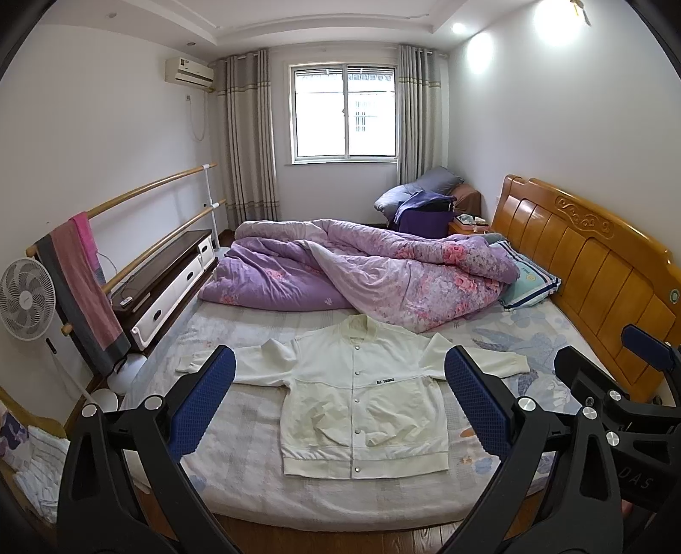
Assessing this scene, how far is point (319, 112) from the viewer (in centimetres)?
292.7

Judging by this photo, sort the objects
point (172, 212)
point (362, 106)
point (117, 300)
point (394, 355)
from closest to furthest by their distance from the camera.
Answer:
point (394, 355) < point (117, 300) < point (172, 212) < point (362, 106)

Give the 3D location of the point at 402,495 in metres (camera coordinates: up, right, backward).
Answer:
(-0.556, 0.159, -0.482)

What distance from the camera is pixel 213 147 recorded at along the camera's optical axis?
9.583 feet

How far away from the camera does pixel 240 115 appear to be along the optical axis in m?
2.744

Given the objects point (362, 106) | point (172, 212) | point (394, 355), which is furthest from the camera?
point (362, 106)

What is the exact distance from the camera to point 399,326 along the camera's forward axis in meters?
1.058

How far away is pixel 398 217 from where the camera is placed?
2395 mm

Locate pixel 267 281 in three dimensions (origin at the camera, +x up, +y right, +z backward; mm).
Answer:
(-23, -357, -1252)

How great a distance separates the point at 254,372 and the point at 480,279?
3.427 ft

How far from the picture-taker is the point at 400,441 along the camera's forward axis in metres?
0.622

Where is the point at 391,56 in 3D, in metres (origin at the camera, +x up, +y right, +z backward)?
(2.859, 0.662, -2.467)

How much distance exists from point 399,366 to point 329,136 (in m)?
3.089

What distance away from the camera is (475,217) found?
220.8 centimetres

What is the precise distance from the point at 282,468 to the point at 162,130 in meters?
2.867

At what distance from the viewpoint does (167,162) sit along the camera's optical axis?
2061 mm

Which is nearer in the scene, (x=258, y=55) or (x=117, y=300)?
(x=117, y=300)

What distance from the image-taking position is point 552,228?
116.2 centimetres

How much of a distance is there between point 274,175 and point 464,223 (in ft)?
7.672

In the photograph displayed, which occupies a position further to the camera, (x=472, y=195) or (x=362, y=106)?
(x=362, y=106)

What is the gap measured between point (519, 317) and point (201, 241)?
8.590 ft

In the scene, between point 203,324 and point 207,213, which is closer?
point 203,324

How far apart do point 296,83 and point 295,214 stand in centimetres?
182.5
